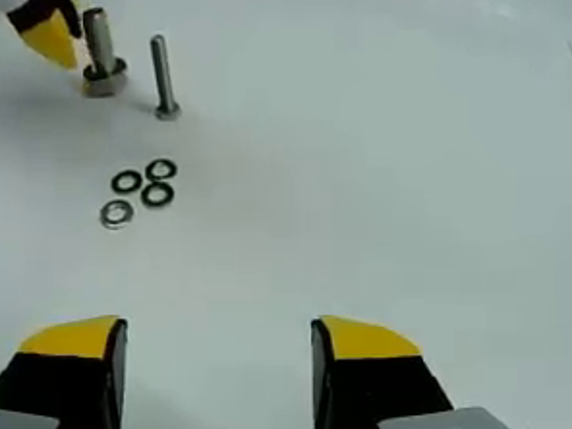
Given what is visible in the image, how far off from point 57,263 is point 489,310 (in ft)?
0.751

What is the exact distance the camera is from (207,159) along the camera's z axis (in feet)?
0.819

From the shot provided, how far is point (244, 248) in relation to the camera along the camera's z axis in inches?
8.29

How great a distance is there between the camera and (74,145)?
9.78 inches

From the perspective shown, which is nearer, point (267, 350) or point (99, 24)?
point (267, 350)

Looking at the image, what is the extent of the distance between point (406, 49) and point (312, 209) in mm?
222

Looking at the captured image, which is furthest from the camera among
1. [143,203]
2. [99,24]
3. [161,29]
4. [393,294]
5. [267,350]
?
[161,29]

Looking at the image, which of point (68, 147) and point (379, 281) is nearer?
point (379, 281)

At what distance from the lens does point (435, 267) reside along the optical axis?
0.210m

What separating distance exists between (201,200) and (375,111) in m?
0.147

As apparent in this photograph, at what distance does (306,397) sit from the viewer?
16.5cm

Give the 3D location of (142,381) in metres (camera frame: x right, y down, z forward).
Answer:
(-0.058, 0.076, 0.161)

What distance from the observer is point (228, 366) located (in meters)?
0.171

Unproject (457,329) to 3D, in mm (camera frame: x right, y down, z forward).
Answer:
(87, 59, 187)

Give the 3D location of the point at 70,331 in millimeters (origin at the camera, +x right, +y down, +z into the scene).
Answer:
(-53, 32, 91)

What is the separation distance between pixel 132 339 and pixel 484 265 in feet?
0.609

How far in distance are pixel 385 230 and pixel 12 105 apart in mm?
301

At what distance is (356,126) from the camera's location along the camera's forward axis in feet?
0.913

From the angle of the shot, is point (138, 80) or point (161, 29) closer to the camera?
point (138, 80)

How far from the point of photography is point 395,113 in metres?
0.292

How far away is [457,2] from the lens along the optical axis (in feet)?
1.501

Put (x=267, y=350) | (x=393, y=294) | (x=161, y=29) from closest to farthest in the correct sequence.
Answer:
(x=267, y=350)
(x=393, y=294)
(x=161, y=29)

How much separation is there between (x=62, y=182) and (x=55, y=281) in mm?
73
